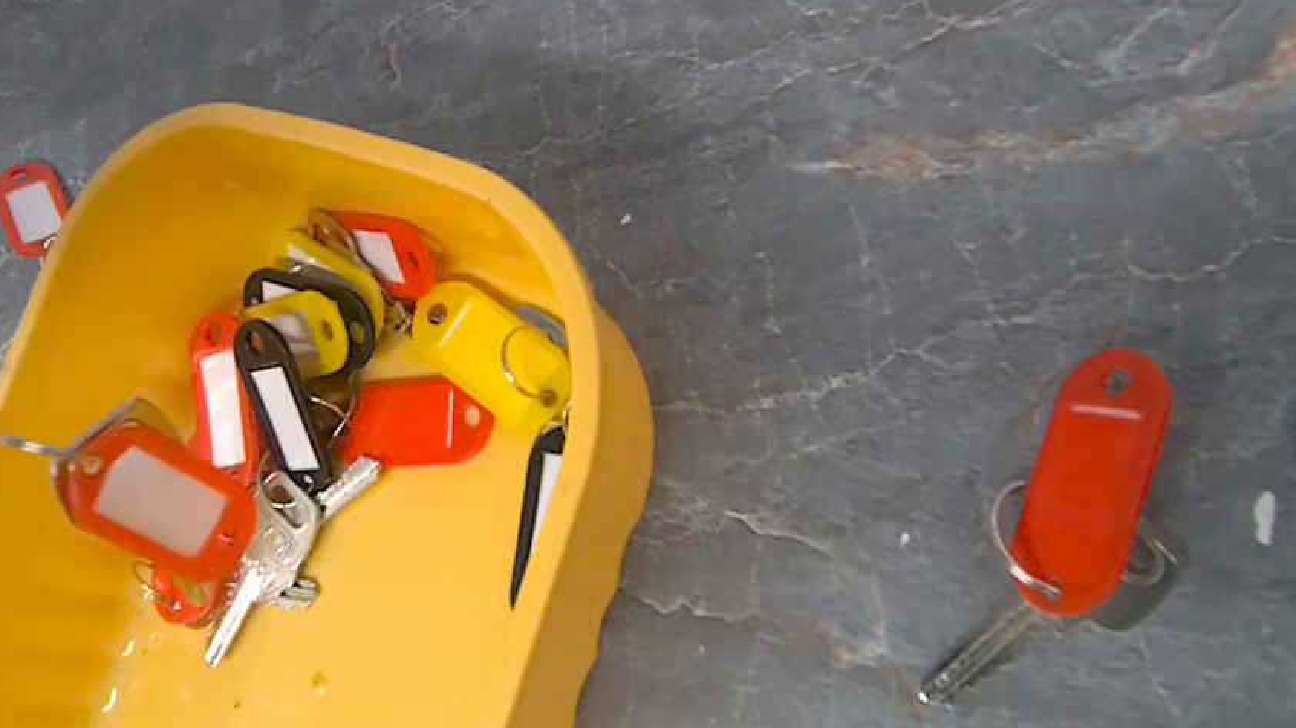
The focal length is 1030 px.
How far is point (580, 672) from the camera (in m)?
0.22
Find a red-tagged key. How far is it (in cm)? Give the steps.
Location: (1076, 534)
Endpoints: (1051, 613), (1133, 352)
Size in pixels = √((1133 - 1051)² + (613 - 352)²) = 274 px
True size ≈ 4.9 cm
Depth = focal length × true size / size in pixels = 1030 × 4.9 / 274 = 18.4 cm
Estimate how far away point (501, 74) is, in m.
0.30
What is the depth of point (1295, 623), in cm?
18.2
